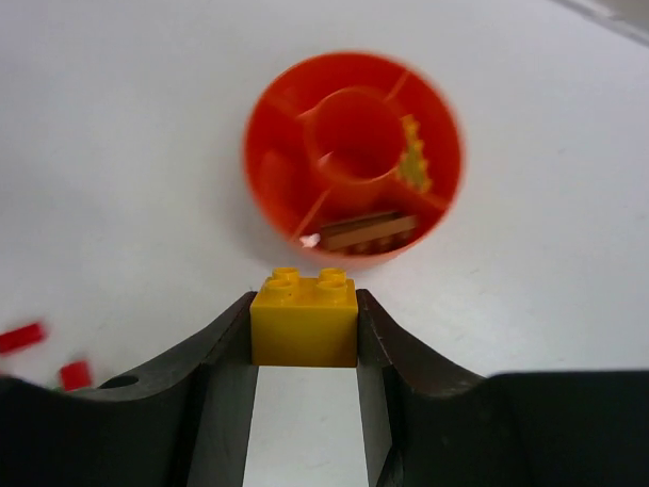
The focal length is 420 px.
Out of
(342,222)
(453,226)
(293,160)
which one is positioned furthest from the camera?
(453,226)

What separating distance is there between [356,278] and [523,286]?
145mm

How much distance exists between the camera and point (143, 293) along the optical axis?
34.8cm

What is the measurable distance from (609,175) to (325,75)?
279 mm

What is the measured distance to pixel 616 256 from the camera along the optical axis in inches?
14.60

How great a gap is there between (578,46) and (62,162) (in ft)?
1.627

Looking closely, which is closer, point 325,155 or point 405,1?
point 325,155

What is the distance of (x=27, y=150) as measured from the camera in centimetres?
36.6

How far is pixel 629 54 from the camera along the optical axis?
1.345ft

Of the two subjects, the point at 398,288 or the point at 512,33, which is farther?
the point at 512,33

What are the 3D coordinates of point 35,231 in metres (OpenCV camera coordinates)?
(-0.246, -0.010, 0.353)

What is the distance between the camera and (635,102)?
15.77 inches

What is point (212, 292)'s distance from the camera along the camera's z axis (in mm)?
351

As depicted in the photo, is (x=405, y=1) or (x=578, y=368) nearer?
(x=578, y=368)

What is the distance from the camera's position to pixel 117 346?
1.114 feet

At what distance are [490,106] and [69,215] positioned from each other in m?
0.390

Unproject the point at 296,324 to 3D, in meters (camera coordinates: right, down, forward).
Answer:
(-0.008, 0.024, 0.123)

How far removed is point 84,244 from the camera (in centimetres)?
35.3

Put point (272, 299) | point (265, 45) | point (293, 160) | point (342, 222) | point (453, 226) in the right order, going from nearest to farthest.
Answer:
point (272, 299)
point (342, 222)
point (293, 160)
point (453, 226)
point (265, 45)

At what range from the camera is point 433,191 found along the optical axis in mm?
290

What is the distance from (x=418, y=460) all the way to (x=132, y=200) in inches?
14.10

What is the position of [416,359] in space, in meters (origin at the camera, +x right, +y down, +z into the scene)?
(0.018, 0.023, 0.085)

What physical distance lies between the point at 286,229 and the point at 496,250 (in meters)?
0.200
